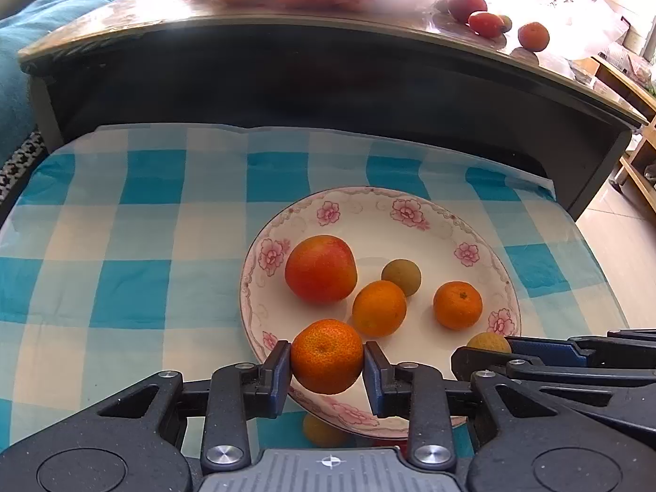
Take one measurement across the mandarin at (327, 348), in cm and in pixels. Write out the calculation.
Actual span ≈ 3.2 cm
Opposite edges: (327, 319), (327, 395)
Apparent span = 395 - 319 = 76 px
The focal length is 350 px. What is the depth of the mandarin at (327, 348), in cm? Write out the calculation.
Distance = focal length * actual span / apparent span = 350 * 3.2 / 76 = 14.7 cm
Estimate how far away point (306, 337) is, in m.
0.143
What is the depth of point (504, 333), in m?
0.210
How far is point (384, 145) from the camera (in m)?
0.309
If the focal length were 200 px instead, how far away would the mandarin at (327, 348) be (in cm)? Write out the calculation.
Distance = focal length * actual span / apparent span = 200 * 3.2 / 76 = 8.4 cm
